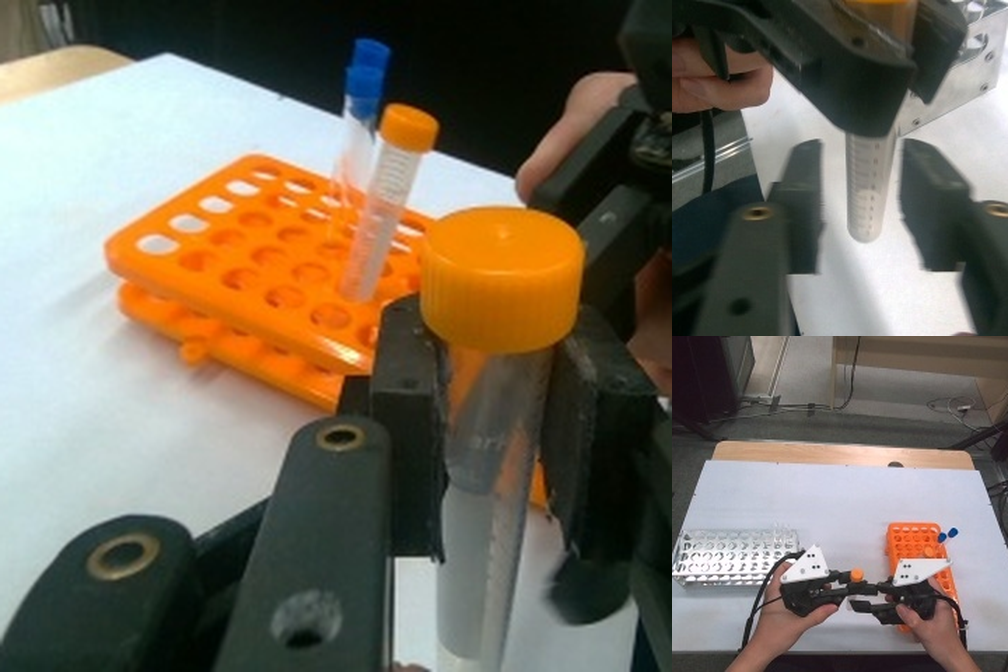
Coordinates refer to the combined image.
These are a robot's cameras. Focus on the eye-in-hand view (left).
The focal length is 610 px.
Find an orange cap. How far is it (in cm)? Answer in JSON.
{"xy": [502, 278], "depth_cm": 8.3}
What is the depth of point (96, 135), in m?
0.429
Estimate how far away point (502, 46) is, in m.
1.001
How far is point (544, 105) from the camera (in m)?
1.016
